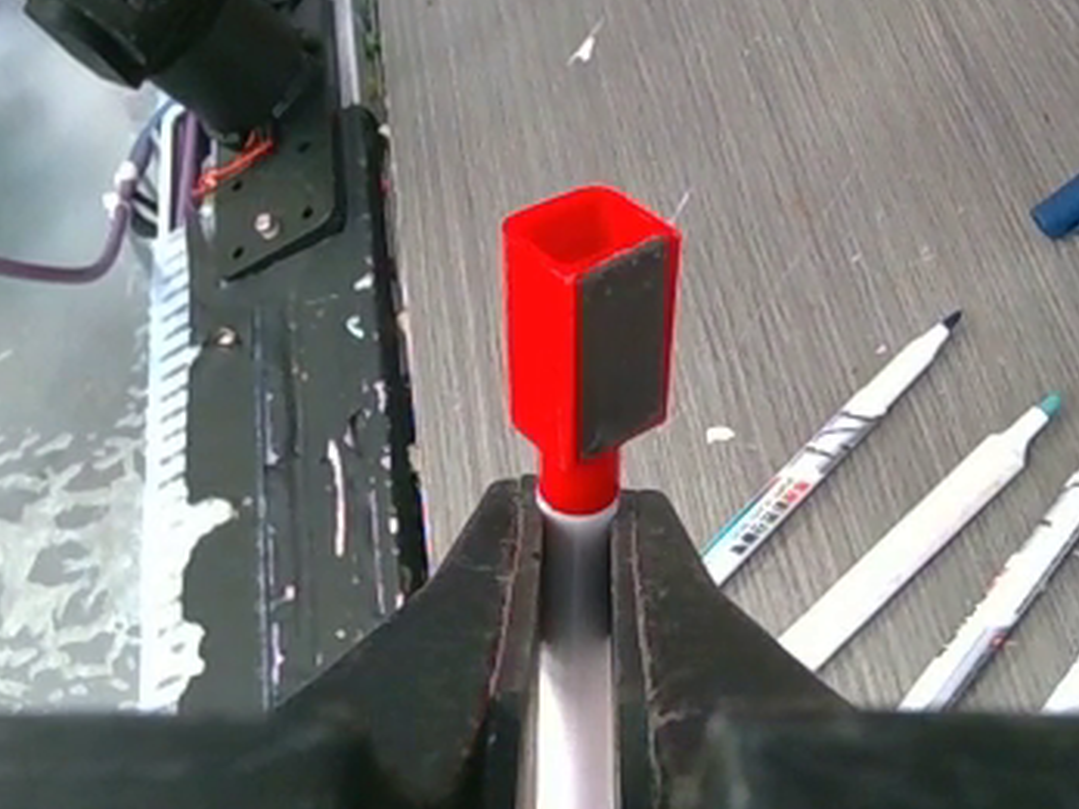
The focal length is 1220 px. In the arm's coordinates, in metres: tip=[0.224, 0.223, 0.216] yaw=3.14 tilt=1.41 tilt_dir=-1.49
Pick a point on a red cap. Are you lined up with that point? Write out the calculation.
Red cap: pixel (590, 261)
Spot straight below the gripper: (958, 791)
Gap right in the image ≈ 0.024 m (as if seen from straight overhead; perspective puts the point's pixel left of the landing spot)
Gap up in the image ≈ 0.002 m
Image right, in the arm's axes = (cos(yaw), sin(yaw)) = (cos(3.14), sin(3.14)) = (-1.000, 0.002)
Image up, in the arm's axes = (-sin(yaw), cos(yaw)) = (-0.002, -1.000)
Move = gap right · image right + gap up · image up = 0.024 · (-1.000, 0.002) + 0.002 · (-0.002, -1.000) = (-0.024, -0.002) m
Target = tip + move = (0.224, 0.223) + (-0.024, -0.002) = (0.200, 0.221) m
Length of the move = √((-0.024)² + (-0.002)²) = 0.024 m
Lined up (within 0.02 m)? 0.024 ≥ 0.02, so no
